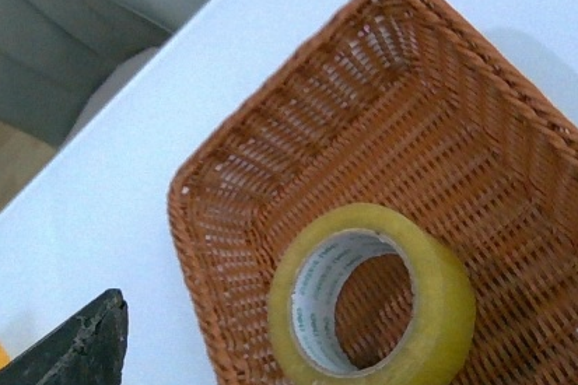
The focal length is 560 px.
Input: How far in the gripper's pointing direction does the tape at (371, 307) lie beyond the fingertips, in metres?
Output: 0.195 metres
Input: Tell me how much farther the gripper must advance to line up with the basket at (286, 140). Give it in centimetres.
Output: 30.5 centimetres
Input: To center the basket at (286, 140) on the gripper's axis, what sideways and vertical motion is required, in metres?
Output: left 0.028 metres and down 0.114 metres
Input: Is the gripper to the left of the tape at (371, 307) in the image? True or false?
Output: true
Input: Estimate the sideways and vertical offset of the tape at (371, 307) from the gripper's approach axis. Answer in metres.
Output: right 0.030 metres and down 0.180 metres
